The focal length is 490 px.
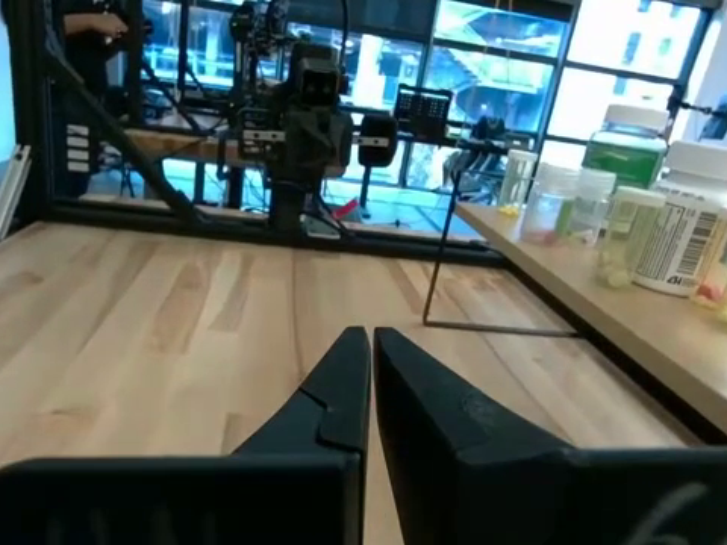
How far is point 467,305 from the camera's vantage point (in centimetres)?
58.5

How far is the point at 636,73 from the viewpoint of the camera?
3.905 meters

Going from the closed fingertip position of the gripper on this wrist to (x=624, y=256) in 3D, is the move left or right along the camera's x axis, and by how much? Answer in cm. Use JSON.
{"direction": "right", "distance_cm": 17.2}

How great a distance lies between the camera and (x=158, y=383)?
35.6 centimetres

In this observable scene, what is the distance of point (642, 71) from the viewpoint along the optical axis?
153.62 inches

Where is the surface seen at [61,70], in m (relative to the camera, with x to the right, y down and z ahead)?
(-0.407, -0.273, 0.625)

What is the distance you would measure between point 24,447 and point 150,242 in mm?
361

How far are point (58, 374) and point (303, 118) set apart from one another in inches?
13.68

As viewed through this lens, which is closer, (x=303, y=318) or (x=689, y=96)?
(x=303, y=318)

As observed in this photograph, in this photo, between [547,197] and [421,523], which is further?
[547,197]

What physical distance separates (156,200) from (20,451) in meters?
0.507

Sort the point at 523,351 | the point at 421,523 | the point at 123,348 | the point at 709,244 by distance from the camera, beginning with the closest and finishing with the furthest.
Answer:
1. the point at 421,523
2. the point at 709,244
3. the point at 123,348
4. the point at 523,351

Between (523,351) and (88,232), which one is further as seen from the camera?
(88,232)

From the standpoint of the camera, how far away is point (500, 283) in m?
0.669

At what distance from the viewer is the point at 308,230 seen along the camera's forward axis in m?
0.716

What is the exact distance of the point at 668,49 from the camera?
3.844m

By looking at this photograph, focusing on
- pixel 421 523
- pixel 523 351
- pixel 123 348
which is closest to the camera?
pixel 421 523

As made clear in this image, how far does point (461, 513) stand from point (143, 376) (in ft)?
1.163

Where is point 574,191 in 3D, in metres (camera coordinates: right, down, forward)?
(0.177, -0.068, 0.420)

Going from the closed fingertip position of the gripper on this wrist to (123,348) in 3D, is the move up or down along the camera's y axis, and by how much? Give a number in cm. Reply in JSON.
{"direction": "down", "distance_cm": 4.5}

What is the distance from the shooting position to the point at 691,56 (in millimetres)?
3855

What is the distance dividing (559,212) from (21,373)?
0.437m

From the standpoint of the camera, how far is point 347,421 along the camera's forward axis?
65 mm

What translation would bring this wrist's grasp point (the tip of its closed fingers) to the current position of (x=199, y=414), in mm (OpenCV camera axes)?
(-119, 82, 226)

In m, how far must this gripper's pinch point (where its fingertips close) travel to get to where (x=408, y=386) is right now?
0.030

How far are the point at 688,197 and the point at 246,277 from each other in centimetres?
41.7

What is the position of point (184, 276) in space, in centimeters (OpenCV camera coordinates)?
(-19.9, 0.4, 53.0)
